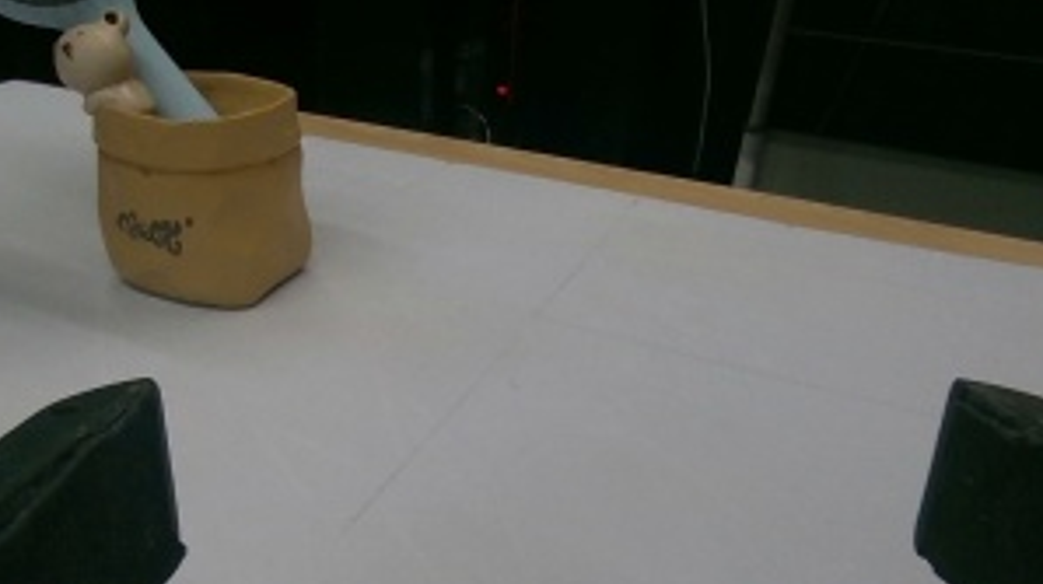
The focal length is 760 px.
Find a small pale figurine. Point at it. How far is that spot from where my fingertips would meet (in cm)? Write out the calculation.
Where the fingertips would meet: pixel (541, 428), depth ~ 11.2 cm
Small pale figurine: pixel (92, 54), depth ~ 26.7 cm
Forward = object depth - fingertip depth = 26.7 - 11.2 = 15.5 cm
Right of the fingertips ~ -14.6 cm
Down from the fingertips ~ -12.3 cm
Straight-line distance = sqrt(forward**2 + right**2 + down**2) = sqrt(15.5**2 + (-14.6)**2 + (-12.3)**2) = 24.6 cm
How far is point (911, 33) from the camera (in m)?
1.382
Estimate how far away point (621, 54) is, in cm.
157.6
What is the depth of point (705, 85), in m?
1.564
